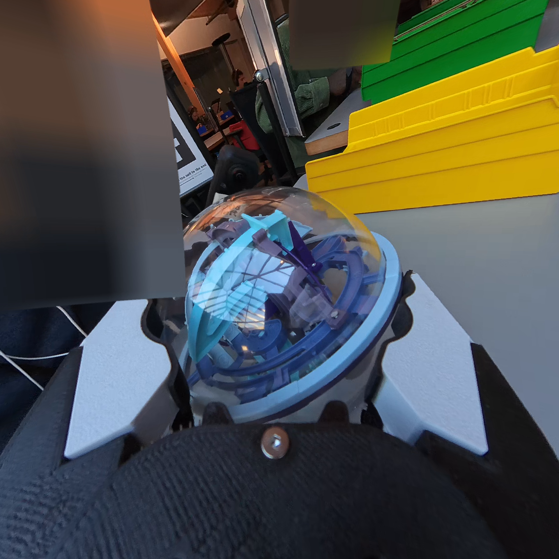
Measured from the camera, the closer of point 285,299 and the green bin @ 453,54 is point 285,299.
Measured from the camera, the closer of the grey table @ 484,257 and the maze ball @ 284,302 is the maze ball.
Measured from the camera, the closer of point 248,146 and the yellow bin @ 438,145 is the yellow bin @ 438,145.
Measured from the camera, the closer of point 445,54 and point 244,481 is point 244,481.
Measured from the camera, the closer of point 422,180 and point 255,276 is point 255,276.
